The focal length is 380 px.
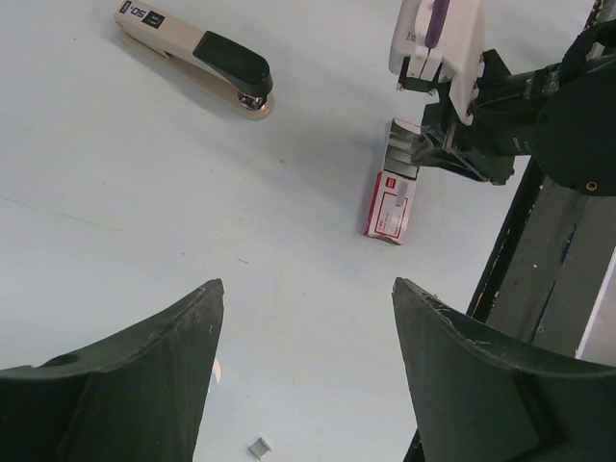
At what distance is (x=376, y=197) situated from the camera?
1.242 ft

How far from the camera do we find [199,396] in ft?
0.389

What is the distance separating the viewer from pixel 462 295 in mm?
406

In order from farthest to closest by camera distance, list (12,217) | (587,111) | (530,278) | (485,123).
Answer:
(530,278) > (12,217) > (485,123) > (587,111)

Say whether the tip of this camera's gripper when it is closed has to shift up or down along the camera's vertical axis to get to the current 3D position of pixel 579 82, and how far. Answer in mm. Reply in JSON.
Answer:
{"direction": "up", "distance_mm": 85}

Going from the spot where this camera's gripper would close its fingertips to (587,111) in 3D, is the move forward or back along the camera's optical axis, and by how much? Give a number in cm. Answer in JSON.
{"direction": "forward", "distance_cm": 1.9}

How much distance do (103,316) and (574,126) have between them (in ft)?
1.205

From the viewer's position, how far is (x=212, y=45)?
306 millimetres

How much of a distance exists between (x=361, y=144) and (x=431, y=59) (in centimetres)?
17.9

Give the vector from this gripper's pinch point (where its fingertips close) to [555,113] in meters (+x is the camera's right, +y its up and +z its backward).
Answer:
(0.118, 0.075, -0.028)

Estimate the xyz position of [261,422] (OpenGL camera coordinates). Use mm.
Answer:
(-47, -179, -355)

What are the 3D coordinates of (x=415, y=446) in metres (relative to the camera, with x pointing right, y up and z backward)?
(0.108, -0.220, -0.386)

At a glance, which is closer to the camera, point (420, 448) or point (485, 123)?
point (485, 123)

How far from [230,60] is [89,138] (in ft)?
0.489

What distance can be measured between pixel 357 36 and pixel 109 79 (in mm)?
249

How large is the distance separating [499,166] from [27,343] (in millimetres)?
415

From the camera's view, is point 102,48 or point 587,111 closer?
point 587,111

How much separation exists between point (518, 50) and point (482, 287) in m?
0.278

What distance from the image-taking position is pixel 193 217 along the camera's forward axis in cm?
35.1

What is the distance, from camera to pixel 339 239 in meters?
0.379

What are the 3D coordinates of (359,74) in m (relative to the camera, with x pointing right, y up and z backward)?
(0.051, 0.167, -0.392)

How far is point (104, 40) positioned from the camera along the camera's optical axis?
1.124 ft

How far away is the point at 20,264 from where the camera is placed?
0.321 meters

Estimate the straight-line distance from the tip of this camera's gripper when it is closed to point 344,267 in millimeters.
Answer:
233

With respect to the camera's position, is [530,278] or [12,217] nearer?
[12,217]

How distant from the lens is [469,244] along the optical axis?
41.0cm

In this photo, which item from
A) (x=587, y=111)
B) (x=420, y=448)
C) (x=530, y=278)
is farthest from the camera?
(x=530, y=278)
